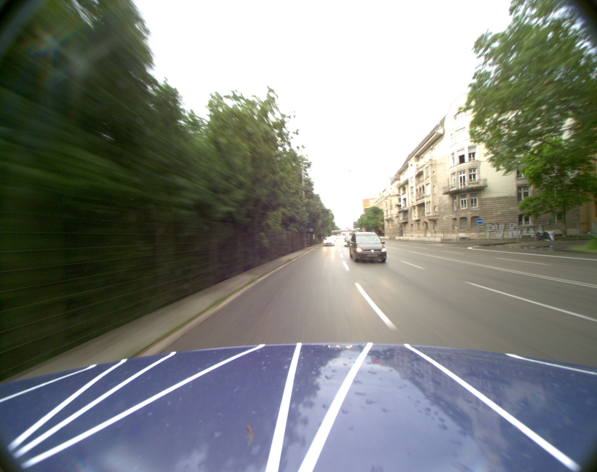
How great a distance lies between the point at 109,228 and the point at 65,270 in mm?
1225

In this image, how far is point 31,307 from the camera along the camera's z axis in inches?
107

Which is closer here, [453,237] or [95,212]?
[95,212]

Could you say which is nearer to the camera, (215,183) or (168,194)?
(168,194)

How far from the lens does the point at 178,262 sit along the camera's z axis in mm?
6290

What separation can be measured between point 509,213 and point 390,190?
143 feet

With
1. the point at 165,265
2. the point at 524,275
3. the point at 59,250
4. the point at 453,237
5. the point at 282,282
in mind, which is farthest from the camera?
the point at 453,237

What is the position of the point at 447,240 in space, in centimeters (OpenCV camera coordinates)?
(2501, 32, 3547)

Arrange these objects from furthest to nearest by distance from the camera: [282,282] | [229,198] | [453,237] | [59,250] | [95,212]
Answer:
[453,237] > [282,282] > [229,198] > [59,250] > [95,212]

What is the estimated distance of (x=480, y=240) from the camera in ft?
100.0

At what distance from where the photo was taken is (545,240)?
25377 mm

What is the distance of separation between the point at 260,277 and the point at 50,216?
5997mm

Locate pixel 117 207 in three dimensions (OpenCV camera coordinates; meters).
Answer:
(-2.60, -0.43, 2.99)

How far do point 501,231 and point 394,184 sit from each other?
40038mm

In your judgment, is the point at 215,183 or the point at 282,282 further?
the point at 282,282

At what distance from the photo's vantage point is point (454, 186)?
3252cm

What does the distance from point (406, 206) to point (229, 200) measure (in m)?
58.8

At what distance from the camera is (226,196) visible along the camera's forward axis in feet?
21.8

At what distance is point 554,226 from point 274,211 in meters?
39.3

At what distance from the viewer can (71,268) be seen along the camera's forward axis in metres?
3.11

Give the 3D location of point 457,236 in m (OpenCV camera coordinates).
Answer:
(24.59, -0.32, 32.64)

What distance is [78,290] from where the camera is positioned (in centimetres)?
351

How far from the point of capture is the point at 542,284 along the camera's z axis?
679cm
